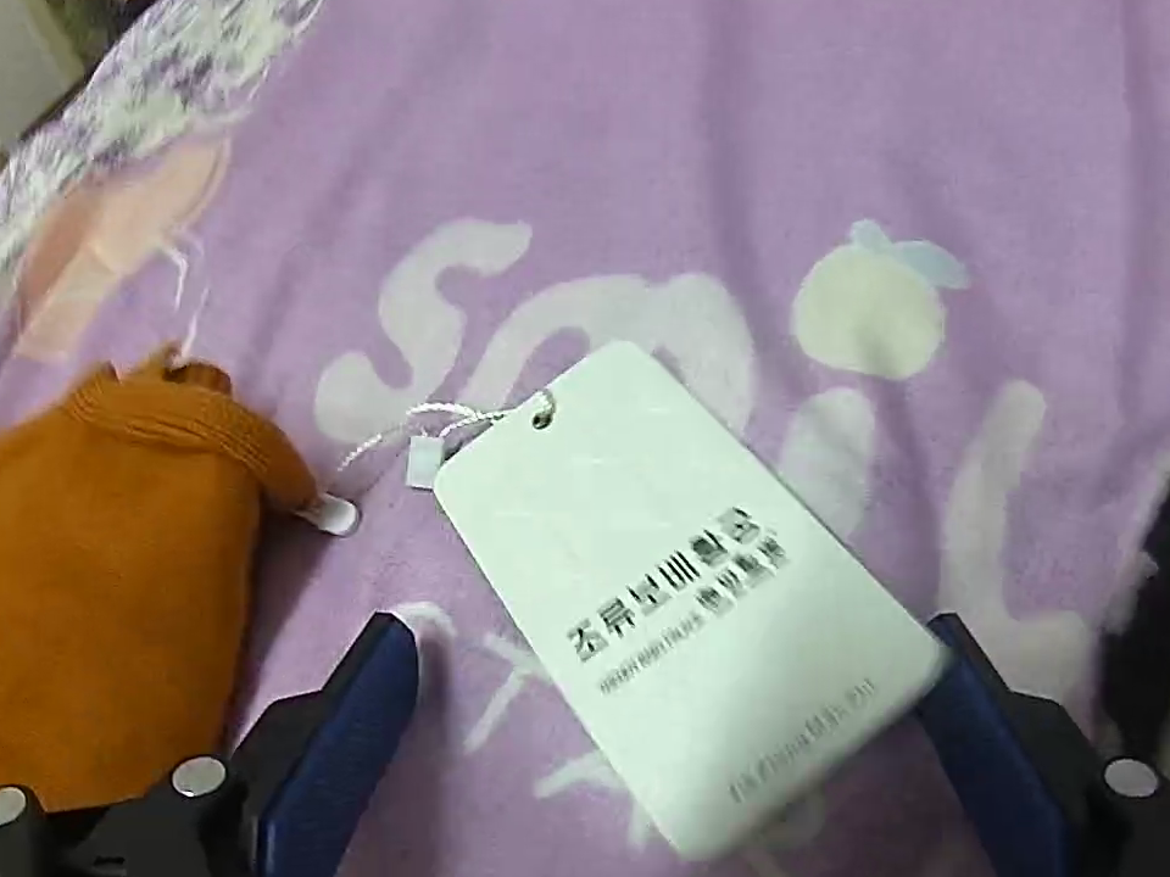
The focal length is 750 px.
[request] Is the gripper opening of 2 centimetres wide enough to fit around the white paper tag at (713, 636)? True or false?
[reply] False
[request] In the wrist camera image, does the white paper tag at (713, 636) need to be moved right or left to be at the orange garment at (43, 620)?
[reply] left
